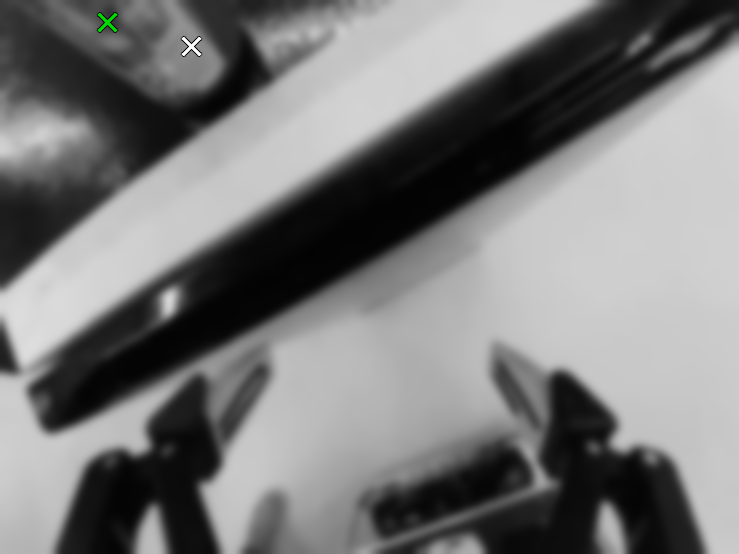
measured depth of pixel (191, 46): 11.3 cm
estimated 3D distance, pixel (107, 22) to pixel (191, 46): 2.8 cm
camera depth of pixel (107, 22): 9.7 cm
